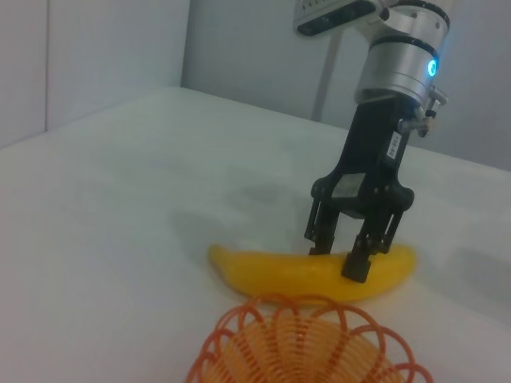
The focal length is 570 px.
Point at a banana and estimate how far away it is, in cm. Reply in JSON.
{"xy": [266, 272], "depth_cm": 44.6}
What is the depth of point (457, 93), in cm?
83.9
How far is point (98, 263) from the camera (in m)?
0.460
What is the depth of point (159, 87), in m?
0.918
